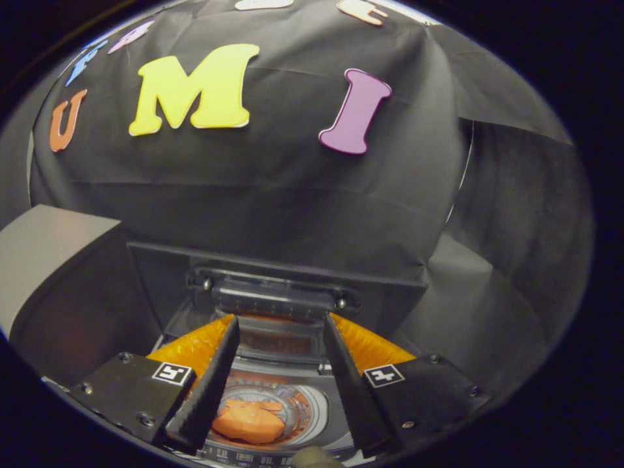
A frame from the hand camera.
the raised lid at (273,300) depth value:
7.2 in
camera range gap the spot at pixel (381,178) over the spot at pixel (162,352):
18.3 in
farther object (the spot at pixel (268,174) | the spot at pixel (359,236)):
the spot at pixel (359,236)
the spot at pixel (353,207) depth:
22.7 in
